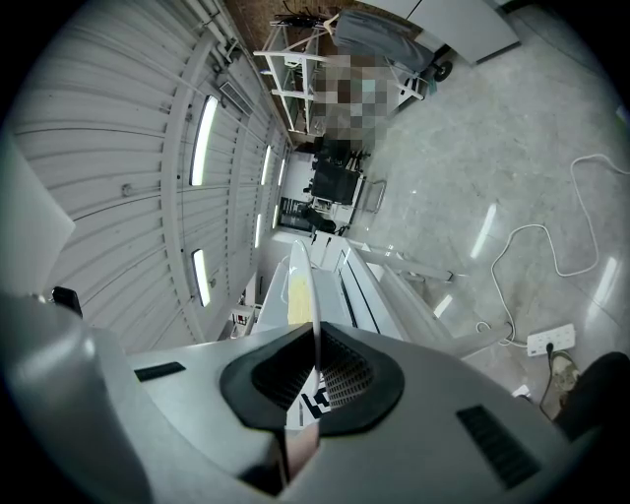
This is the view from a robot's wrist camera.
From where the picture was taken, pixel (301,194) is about 4.67 m away.
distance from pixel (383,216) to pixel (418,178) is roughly 0.68 m
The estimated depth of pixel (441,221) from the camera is 0.91 m.
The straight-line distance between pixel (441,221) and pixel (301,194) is 4.35 m.
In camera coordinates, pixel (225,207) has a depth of 3.13 m.
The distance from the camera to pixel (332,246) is 1.25 m.
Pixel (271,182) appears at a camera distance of 4.29 m.
